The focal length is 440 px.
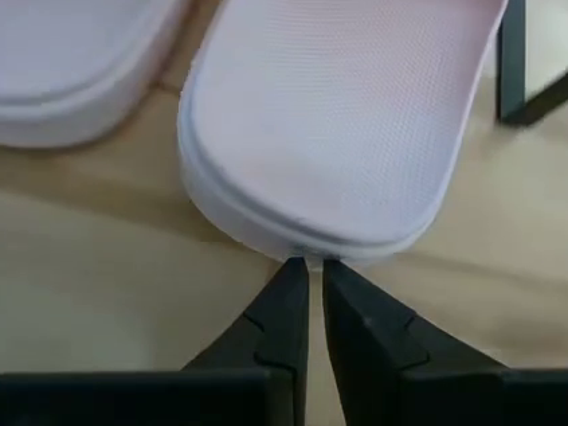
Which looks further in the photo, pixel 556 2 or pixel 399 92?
pixel 556 2

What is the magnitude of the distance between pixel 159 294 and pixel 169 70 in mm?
72

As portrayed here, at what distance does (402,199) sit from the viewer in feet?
0.346

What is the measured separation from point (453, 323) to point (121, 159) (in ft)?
0.376

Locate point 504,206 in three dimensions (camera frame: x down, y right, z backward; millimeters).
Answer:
(-2, 77, -152)

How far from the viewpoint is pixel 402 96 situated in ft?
0.373

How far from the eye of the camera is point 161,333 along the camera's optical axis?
0.397 ft

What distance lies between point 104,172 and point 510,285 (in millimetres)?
135

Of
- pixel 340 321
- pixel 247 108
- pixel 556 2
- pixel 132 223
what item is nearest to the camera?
pixel 340 321

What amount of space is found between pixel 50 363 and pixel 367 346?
3.47 inches

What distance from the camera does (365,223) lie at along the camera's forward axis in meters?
0.102

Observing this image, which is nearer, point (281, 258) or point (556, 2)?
point (281, 258)

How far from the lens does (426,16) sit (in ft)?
0.398

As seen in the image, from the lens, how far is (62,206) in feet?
0.409

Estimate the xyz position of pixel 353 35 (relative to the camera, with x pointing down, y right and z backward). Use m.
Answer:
(-0.048, 0.019, -0.116)

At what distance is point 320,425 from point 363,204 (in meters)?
0.065

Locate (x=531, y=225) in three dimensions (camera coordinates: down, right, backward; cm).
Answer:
(0.4, 8.7, -15.2)

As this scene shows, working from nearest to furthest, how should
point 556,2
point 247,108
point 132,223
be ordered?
point 247,108 → point 132,223 → point 556,2

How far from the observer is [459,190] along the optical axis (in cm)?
15.1

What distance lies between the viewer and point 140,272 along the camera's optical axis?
4.89 inches

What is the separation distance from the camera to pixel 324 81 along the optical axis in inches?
4.38

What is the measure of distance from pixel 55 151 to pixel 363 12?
0.097 meters

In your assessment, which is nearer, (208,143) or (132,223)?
(208,143)
